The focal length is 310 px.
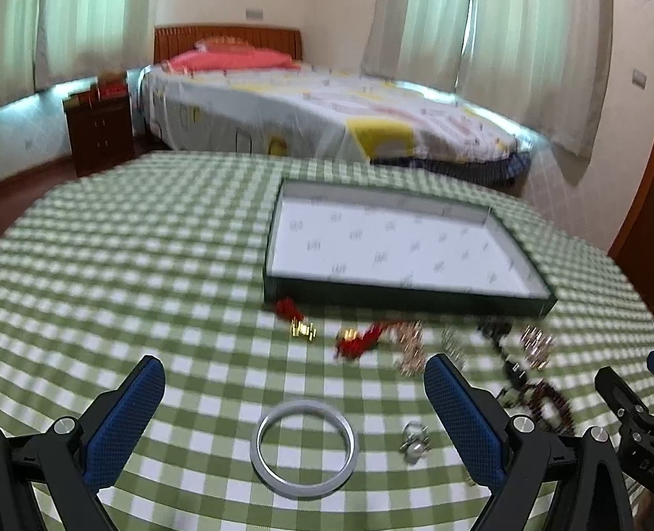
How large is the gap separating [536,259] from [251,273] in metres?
0.420

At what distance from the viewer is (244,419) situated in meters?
0.183

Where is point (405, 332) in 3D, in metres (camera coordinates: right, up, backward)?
(0.068, -0.057, -0.261)

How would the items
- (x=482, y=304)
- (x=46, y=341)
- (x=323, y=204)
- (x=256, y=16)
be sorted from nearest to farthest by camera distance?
(x=46, y=341)
(x=482, y=304)
(x=323, y=204)
(x=256, y=16)

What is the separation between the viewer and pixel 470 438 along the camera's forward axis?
0.250 feet

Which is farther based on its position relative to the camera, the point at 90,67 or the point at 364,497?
the point at 90,67

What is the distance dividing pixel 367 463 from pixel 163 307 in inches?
8.07

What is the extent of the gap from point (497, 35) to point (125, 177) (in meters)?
1.866

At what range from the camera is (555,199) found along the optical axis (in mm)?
1390

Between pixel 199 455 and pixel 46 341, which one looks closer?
pixel 199 455

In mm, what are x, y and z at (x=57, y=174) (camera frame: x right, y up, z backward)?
(-1797, 640, -1474)

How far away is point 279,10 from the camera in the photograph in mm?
2083

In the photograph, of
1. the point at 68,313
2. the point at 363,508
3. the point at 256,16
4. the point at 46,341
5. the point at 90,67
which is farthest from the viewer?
the point at 256,16

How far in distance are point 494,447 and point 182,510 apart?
167mm

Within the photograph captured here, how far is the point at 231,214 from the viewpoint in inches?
14.78

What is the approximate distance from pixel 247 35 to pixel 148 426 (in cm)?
278.7

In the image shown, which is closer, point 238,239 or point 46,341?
point 46,341

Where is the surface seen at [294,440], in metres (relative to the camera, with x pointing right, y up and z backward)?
(-0.018, -0.112, -0.178)

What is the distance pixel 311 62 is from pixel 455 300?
282.0 cm

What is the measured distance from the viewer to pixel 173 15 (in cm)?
156.3

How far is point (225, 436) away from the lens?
0.170 metres

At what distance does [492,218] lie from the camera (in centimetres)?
43.3

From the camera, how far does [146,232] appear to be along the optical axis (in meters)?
0.324
